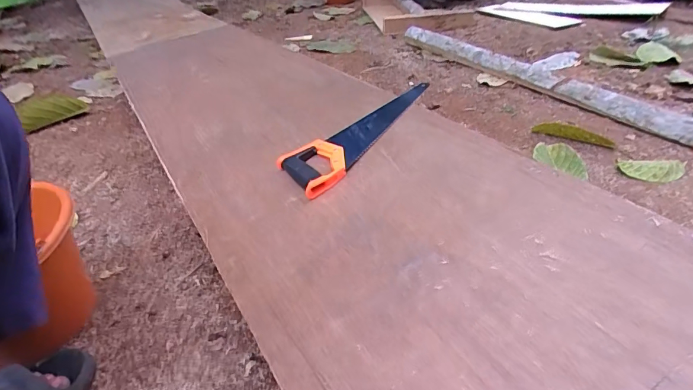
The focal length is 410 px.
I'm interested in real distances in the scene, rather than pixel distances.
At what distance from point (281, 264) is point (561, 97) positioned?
863mm

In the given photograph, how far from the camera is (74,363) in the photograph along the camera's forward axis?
50.3cm

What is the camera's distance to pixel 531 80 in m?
1.115

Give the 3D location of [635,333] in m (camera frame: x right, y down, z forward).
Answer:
(0.291, 0.140, 0.409)

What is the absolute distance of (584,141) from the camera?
865mm

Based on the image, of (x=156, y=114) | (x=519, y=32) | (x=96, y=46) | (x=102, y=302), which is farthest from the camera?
(x=96, y=46)

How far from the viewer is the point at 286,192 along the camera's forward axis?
654mm

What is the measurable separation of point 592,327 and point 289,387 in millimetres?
320

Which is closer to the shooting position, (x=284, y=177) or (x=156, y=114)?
(x=284, y=177)

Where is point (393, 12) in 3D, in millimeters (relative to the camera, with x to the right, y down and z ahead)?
(250, -971, 2160)

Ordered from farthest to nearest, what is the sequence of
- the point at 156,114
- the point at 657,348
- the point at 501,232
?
the point at 156,114
the point at 501,232
the point at 657,348

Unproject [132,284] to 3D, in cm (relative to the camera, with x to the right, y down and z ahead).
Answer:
(-33.8, 14.2, 64.1)

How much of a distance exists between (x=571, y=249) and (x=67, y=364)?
63.6cm

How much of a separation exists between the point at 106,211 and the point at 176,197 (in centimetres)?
14.8

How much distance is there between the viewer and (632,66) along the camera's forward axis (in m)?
1.190

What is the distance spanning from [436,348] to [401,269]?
10.8 centimetres

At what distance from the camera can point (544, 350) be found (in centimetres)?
40.7

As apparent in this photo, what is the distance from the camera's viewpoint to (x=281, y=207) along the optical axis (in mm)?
630

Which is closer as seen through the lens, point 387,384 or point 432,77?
point 387,384

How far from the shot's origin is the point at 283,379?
0.436m

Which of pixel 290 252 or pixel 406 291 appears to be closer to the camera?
pixel 406 291

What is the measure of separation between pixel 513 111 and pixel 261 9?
154.8cm

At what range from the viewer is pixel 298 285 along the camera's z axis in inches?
20.42
